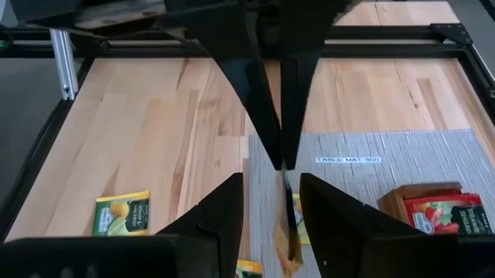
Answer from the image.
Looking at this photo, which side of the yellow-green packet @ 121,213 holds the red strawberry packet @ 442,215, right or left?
Right.
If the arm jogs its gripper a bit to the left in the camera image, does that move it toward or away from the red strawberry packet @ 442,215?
Away from.
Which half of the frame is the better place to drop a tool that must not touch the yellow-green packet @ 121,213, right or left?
Right.
